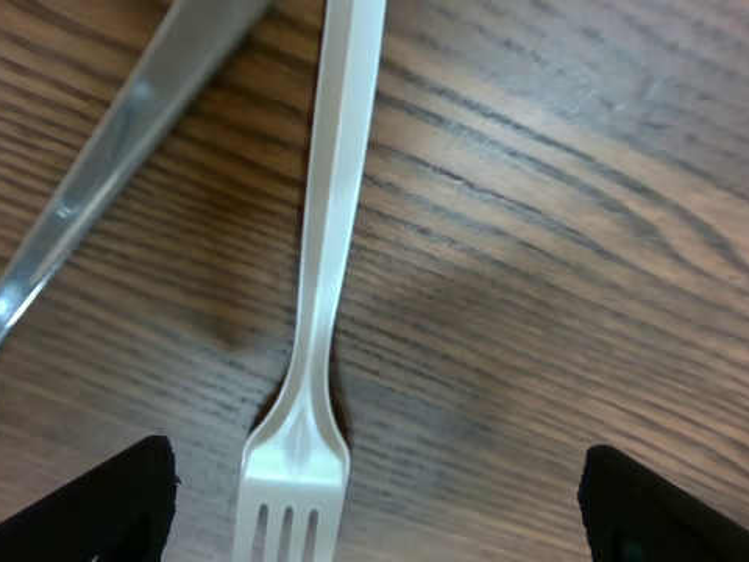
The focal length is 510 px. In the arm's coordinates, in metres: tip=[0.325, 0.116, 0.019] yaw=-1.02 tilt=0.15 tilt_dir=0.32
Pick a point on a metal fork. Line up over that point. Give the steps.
Metal fork: pixel (44, 248)
Going straight down, the gripper lands at: (373, 391)
Error right in the image ≈ -0.071 m
Error up in the image ≈ 0.034 m
Image right, in the arm's axes = (cos(yaw), sin(yaw)) = (cos(-1.02), sin(-1.02)) = (0.523, -0.852)
Image up, in the arm's axes = (-sin(yaw), cos(yaw)) = (0.852, 0.523)
Move = error right * image right + error up * image up = -0.071 * (0.523, -0.852) + 0.034 * (0.852, 0.523) = (-0.008, 0.078) m
New position = tip + move = (0.325, 0.116) + (-0.008, 0.078) = (0.317, 0.194) m
Distance to move = sqrt((-0.008)^2 + 0.078^2) = 0.078 m
Lined up before the move (within 0.02 m)? 0.078 >= 0.02, so no
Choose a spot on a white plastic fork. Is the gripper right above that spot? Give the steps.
White plastic fork: pixel (309, 297)
Going straight down, the gripper lands at: (373, 391)
Error right in the image ≈ -0.014 m
Error up in the image ≈ 0.024 m
Image right, in the arm's axes = (cos(yaw), sin(yaw)) = (cos(-1.02), sin(-1.02)) = (0.523, -0.852)
Image up, in the arm's axes = (-sin(yaw), cos(yaw)) = (0.852, 0.523)
Move = error right * image right + error up * image up = -0.014 * (0.523, -0.852) + 0.024 * (0.852, 0.523) = (0.013, 0.024) m
New position = tip + move = (0.325, 0.116) + (0.013, 0.024) = (0.338, 0.140) m
Distance to move = sqrt(0.013^2 + 0.024^2) = 0.027 m
Lined up (within 0.02 m)? 0.027 >= 0.02, so no
